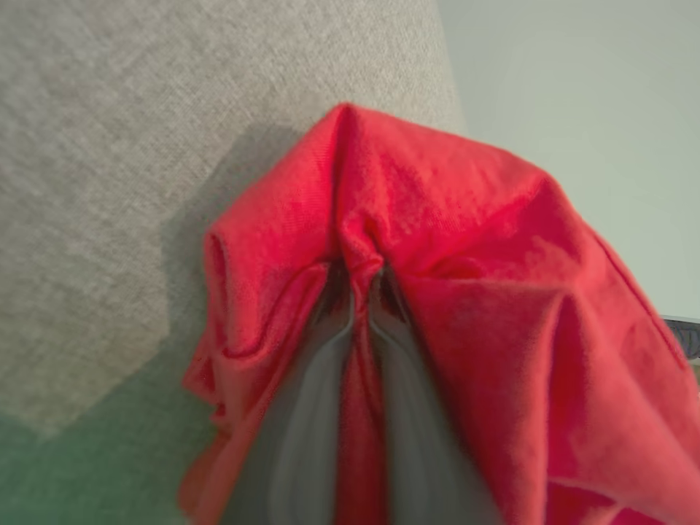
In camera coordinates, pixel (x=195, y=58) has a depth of 8 cm.
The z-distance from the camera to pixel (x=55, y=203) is 6 cm.
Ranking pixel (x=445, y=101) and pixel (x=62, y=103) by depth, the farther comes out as pixel (x=445, y=101).
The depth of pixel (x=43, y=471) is 7 cm.
